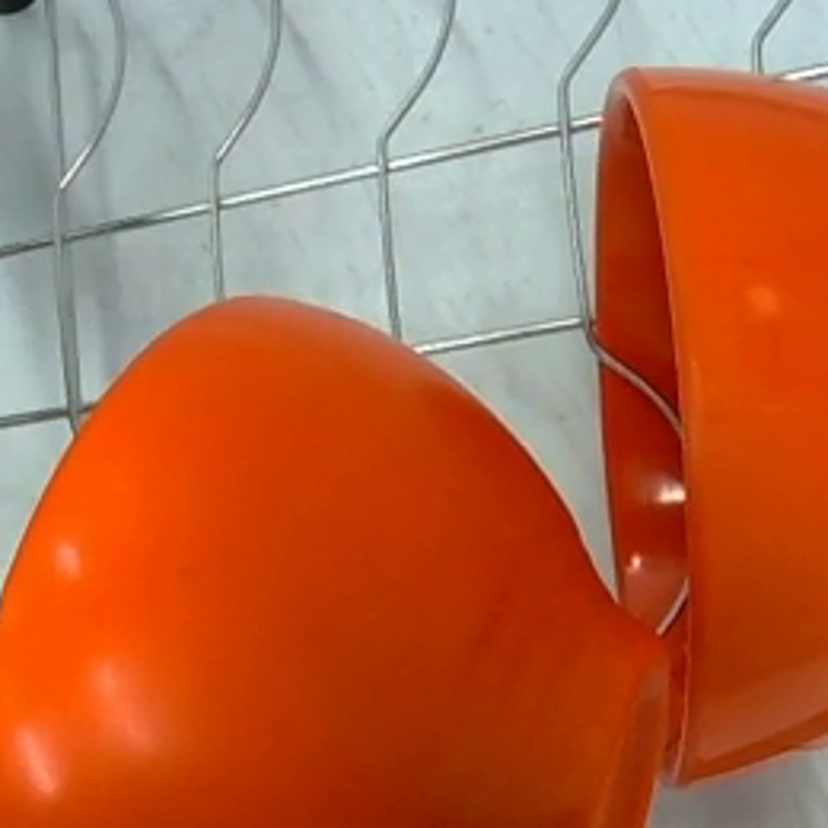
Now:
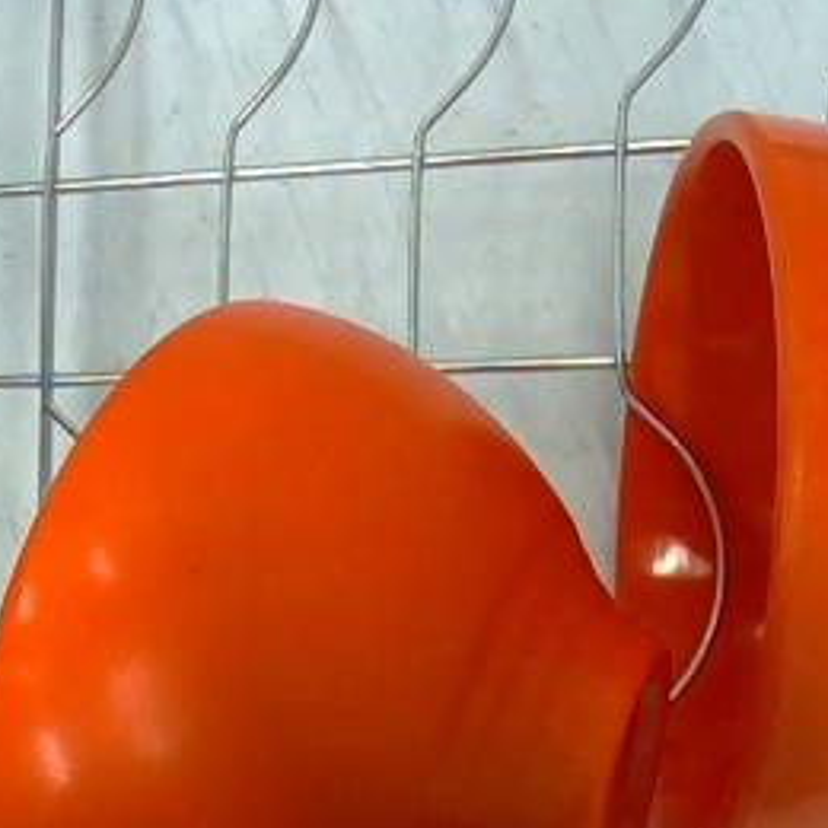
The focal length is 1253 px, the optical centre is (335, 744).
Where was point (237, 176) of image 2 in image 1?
[225, 204]
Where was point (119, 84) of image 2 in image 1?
[116, 139]
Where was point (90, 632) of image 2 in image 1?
moved
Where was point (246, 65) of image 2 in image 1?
[230, 104]
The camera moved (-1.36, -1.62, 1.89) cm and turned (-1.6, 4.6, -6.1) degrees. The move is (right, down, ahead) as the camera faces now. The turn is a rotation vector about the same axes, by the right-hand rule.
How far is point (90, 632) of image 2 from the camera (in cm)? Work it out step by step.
Match in image 1: it moved, so can't triangulate
Depth by eye: about 11.9 cm
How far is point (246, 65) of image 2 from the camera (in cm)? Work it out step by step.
Match in image 1: (230, 104)
Lens distortion: small
With the camera's turn undone = (230, 104) rotated by (1.6, -4.6, 6.1) degrees = (198, 41)
Shift in x = 198 - 246 = -48 px
Pixels from centre = 198 - 335 = -137 px
Depth = (focal length * move right - pixels from centre * move ahead) / shift = (1253 * (-1.36) - (-137) * 1.89) / (-48) = (-1704.08 - (-258.93)) / (-48) = -1445.15 / (-48) = 30.1 cm
